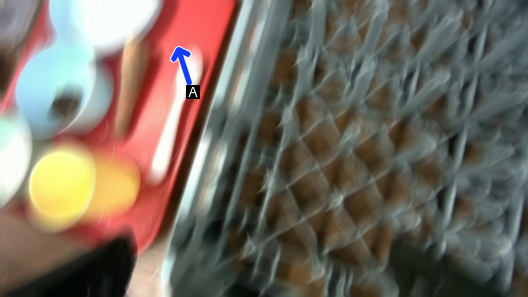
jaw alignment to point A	left by 11.0 cm and up by 4.3 cm
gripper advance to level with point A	29.8 cm
